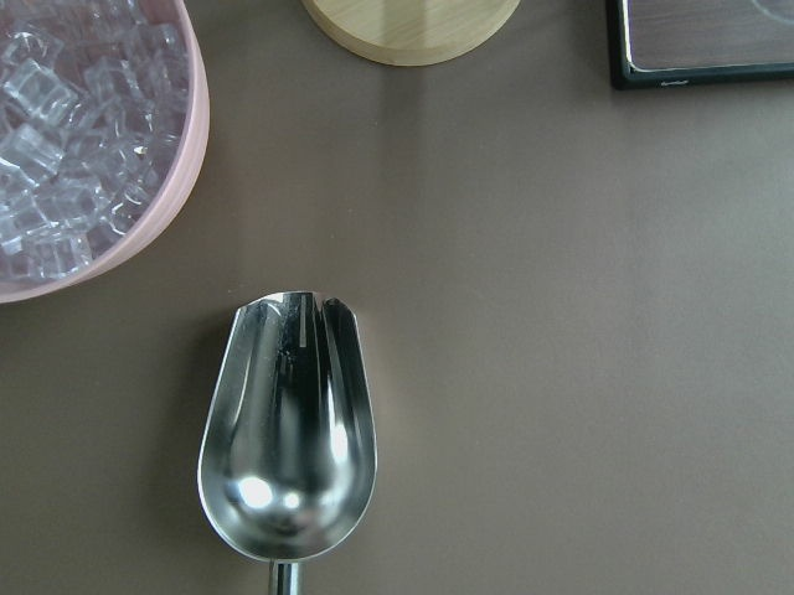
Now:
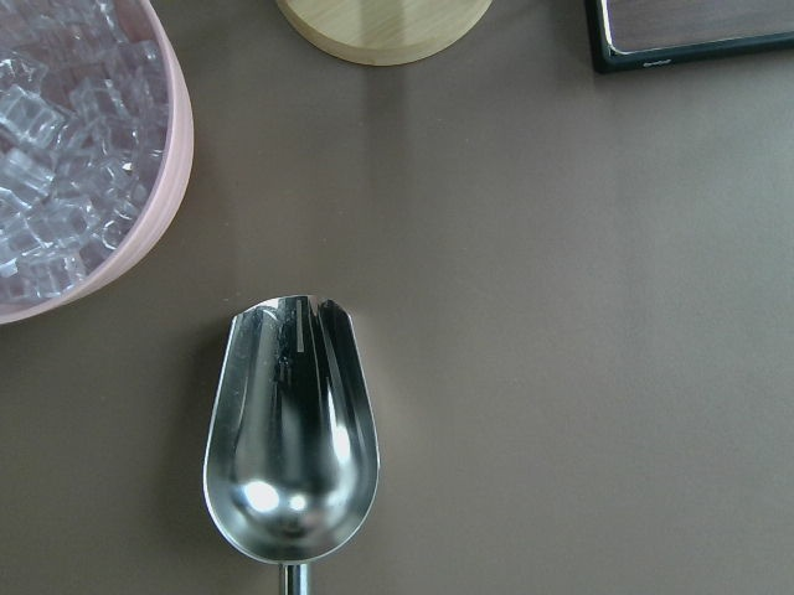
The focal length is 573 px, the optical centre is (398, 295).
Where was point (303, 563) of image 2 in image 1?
[294, 562]
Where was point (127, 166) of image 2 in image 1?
[138, 150]
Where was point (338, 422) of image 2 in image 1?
[336, 420]
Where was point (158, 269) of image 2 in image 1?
[161, 256]
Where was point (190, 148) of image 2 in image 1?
[206, 135]
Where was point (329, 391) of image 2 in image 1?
[329, 388]
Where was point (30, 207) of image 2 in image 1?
[37, 185]
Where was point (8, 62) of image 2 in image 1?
[23, 35]
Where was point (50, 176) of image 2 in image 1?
[59, 154]
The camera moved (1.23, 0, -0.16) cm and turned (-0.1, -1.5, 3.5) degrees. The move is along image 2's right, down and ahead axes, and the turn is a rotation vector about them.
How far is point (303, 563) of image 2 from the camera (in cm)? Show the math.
Match in image 1: (294, 562)
Lens distortion: small
Without the rotation = (294, 562) rotated by (0.1, 1.5, -3.5) degrees = (326, 565)
Shift in x = 326 - 303 = 23 px
Pixels from centre = 326 - 398 = -72 px
Depth = (focal length × move right - pixels from centre × move ahead) / shift = (573 × 1.23 - (-72) × (-0.16)) / 23 = (704.79 - 11.52) / 23 = 693.27 / 23 = 30.1 cm
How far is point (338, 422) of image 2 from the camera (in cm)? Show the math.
Match in image 1: (336, 420)
Lens distortion: small
Without the rotation = (336, 420) rotated by (0.1, 1.5, -3.5) degrees = (359, 422)
Shift in x = 359 - 338 = 21 px
Pixels from centre = 359 - 398 = -39 px
Depth = (focal length × move right - pixels from centre × move ahead) / shift = (573 × 1.23 - (-39) × (-0.16)) / 21 = (704.79 - 6.24) / 21 = 698.55 / 21 = 33.3 cm
